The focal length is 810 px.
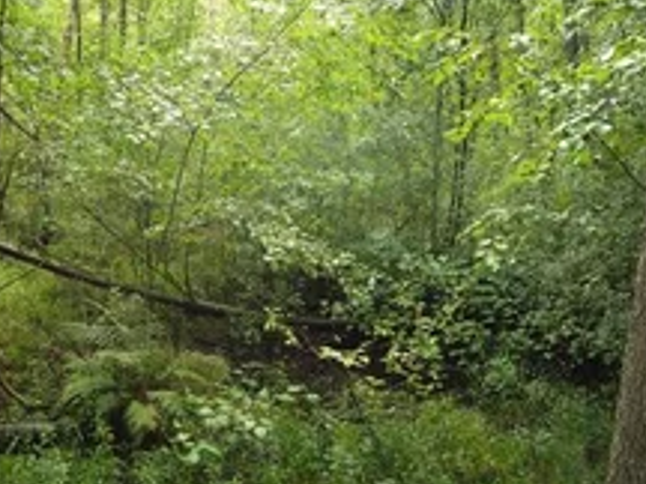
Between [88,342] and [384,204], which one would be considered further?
[384,204]

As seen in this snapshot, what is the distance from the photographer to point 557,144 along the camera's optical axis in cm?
524

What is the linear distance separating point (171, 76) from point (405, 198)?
3.88 meters

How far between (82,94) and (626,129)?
468 centimetres

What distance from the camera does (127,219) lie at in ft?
29.8

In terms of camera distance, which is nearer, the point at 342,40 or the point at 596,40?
the point at 596,40

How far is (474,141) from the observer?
34.7 feet

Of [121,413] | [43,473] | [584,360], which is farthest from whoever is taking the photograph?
[584,360]

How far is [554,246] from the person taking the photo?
7151mm

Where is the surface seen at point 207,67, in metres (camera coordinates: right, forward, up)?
(-1.15, 8.00, 1.74)

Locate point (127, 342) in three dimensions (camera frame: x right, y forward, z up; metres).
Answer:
(-2.03, 8.31, -1.03)

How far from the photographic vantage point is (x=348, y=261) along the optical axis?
796 centimetres

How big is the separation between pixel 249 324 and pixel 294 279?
107cm

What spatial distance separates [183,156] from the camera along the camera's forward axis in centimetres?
849

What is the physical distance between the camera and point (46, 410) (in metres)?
7.18

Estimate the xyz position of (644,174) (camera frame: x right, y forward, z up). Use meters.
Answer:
(2.29, 5.85, 0.48)

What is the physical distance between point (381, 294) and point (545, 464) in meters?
3.50

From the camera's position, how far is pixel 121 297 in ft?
30.2

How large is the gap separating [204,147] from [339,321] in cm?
256

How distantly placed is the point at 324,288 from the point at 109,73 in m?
4.70

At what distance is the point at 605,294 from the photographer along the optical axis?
6214 mm

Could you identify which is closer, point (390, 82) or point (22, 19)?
point (22, 19)

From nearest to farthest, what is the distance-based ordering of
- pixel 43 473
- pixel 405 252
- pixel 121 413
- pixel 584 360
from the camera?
pixel 43 473 → pixel 121 413 → pixel 584 360 → pixel 405 252
